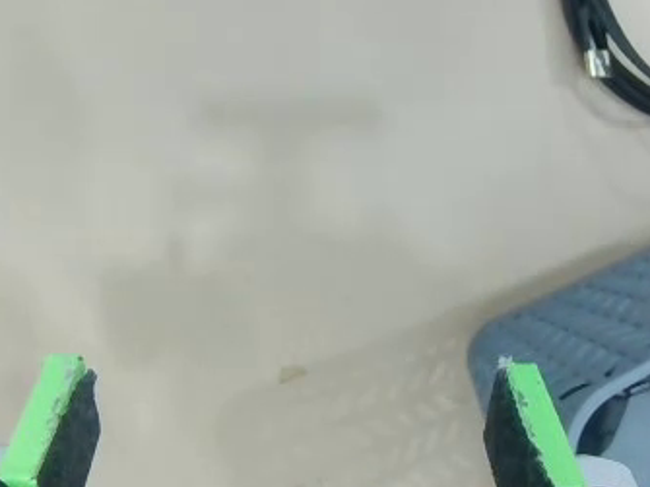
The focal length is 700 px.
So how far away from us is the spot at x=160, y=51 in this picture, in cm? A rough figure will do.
~29 centimeters
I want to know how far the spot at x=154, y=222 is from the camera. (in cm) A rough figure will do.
~30 centimeters
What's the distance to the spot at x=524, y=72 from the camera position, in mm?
~315 millimeters
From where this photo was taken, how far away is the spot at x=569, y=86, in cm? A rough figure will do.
~32 centimeters
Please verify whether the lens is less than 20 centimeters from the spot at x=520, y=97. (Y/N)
N
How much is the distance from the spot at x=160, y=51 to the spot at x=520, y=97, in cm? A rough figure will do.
~17 centimeters
